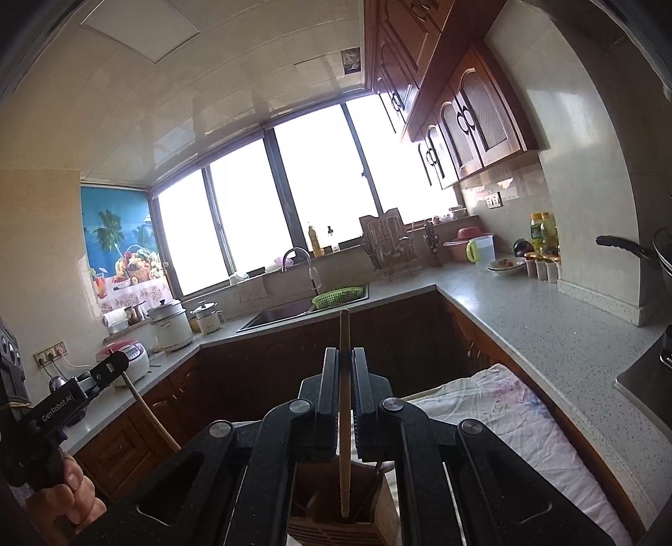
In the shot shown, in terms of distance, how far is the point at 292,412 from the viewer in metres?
0.073

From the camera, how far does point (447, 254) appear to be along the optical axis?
1600 mm

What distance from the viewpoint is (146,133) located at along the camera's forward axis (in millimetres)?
1170

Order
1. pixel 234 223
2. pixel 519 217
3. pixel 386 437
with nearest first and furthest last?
pixel 386 437 < pixel 519 217 < pixel 234 223

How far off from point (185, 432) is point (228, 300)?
111.4cm

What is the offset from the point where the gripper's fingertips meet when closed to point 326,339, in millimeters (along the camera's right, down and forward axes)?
(-78, 230, 1199)

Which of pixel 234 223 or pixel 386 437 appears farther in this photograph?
pixel 234 223

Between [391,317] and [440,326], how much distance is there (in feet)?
0.871

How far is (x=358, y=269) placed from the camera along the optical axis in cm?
175.0

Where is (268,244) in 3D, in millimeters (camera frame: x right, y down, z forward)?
(-584, -351, 2018)

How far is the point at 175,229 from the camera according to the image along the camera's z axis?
6.729 feet

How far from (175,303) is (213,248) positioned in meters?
0.747

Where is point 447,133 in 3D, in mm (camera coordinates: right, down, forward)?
(528, -765, 1035)

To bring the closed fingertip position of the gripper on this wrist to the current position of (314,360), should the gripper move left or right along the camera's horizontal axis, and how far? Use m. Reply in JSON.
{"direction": "left", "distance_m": 0.144}

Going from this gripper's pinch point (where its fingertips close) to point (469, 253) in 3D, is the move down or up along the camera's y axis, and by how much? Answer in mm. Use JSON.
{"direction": "up", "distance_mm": 202}

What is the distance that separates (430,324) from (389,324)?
214 millimetres

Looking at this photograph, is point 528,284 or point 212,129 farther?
point 212,129

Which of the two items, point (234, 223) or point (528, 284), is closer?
point (528, 284)

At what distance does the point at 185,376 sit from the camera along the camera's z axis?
121.3 centimetres

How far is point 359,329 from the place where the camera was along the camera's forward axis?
1300mm

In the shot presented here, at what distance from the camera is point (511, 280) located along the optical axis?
2.936 feet

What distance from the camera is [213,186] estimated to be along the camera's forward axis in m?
1.958

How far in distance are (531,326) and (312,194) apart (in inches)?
69.11

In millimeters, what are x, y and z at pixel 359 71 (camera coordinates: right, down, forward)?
(130, -1544, 1359)

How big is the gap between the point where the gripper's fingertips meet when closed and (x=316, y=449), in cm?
6.6

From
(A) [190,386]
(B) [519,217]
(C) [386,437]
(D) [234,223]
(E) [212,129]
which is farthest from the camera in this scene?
(D) [234,223]

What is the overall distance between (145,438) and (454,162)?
2.001m
